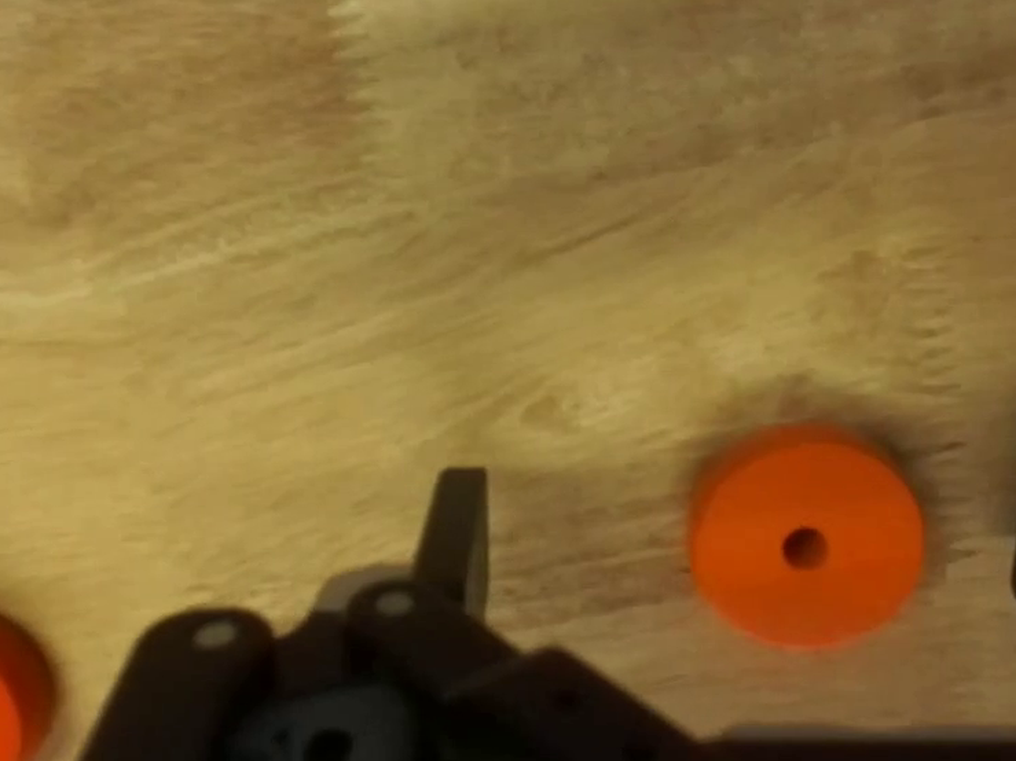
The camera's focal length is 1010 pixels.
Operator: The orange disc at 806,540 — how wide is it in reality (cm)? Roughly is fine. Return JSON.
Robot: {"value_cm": 4}
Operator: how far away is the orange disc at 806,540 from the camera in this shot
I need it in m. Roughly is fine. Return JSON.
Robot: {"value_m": 0.17}
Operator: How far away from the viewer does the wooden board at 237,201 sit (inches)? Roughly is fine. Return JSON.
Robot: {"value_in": 7}
